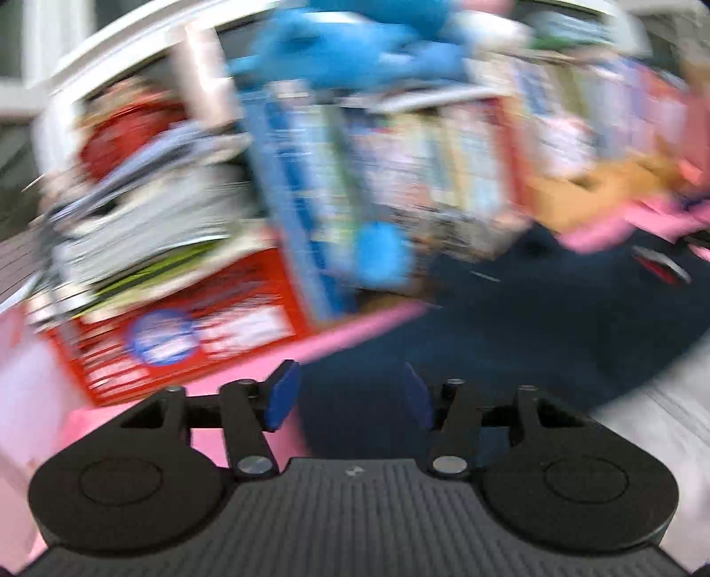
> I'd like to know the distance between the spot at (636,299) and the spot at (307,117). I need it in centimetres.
38.1 centimetres
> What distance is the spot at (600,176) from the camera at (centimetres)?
42.7 centimetres
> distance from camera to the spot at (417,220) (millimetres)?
430 millimetres
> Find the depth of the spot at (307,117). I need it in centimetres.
33.2 centimetres
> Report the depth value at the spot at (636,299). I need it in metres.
0.215 metres
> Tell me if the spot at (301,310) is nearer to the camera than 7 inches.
Nope
